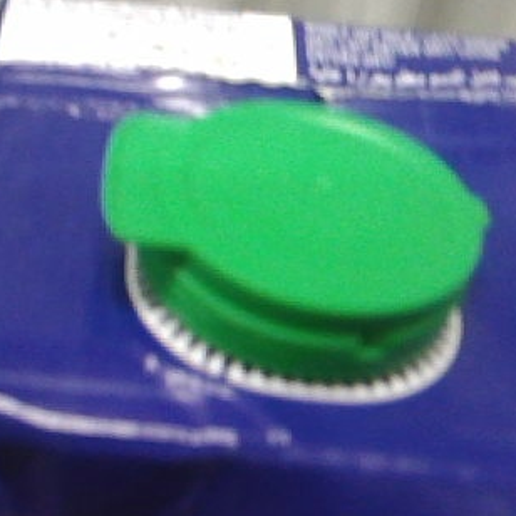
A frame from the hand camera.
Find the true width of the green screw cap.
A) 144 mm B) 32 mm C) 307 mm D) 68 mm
B) 32 mm
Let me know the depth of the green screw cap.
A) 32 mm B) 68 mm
B) 68 mm
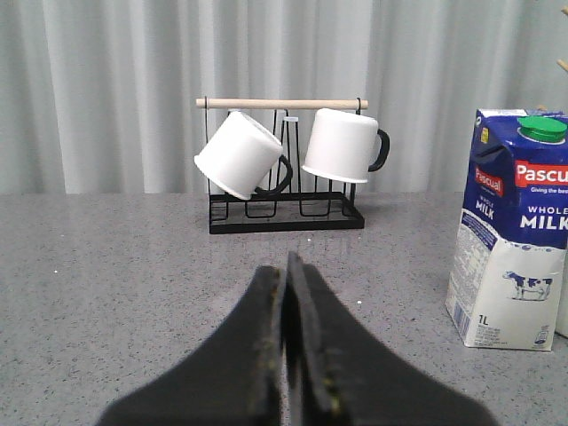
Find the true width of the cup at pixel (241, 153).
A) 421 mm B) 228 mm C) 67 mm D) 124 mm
D) 124 mm
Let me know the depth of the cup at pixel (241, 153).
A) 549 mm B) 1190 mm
A) 549 mm
